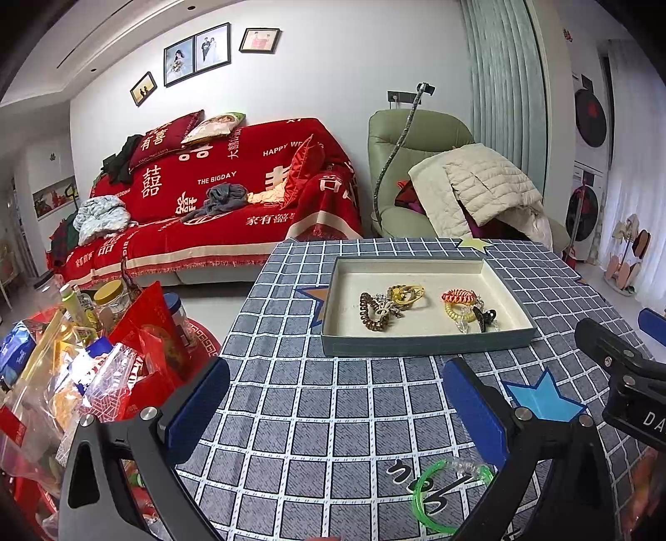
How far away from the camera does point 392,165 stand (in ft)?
4.141

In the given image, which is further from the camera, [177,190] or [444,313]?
[177,190]

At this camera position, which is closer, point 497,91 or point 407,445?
point 407,445

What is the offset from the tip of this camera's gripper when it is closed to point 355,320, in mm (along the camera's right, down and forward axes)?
(28, 16, 234)

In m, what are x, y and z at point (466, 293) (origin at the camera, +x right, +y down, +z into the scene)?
(0.210, 0.013, 0.376)

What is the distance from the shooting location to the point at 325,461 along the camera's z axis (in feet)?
0.638

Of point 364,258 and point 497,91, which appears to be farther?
point 497,91

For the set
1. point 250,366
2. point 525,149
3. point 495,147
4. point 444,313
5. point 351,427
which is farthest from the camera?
point 495,147

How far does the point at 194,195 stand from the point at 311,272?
5.058 feet

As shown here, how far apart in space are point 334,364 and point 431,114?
1.593 metres

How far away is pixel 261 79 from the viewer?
1.438m

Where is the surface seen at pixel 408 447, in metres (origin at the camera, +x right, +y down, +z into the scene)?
(0.068, 0.153, 0.200)

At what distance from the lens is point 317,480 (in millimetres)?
178

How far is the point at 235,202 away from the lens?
133.9 centimetres

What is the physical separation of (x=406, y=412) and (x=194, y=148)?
6.635 feet

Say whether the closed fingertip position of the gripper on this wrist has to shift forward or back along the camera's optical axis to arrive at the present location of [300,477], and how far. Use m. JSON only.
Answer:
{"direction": "forward", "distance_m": 0.050}

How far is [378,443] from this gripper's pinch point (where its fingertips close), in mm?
144

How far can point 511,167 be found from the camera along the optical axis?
0.789m

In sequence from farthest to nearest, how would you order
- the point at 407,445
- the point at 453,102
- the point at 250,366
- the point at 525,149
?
the point at 453,102
the point at 525,149
the point at 250,366
the point at 407,445

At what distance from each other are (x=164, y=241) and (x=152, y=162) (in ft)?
3.162

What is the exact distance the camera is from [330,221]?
1.055 meters

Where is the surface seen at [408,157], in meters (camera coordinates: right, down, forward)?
(0.408, -0.712, 1.271)

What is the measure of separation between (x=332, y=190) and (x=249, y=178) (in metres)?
0.826

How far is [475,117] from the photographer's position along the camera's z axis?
4.671 ft

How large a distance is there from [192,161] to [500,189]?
1894mm

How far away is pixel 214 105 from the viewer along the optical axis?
152.5 centimetres

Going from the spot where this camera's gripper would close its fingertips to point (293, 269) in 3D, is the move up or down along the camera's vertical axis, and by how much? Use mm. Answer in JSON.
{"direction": "up", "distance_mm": 65}
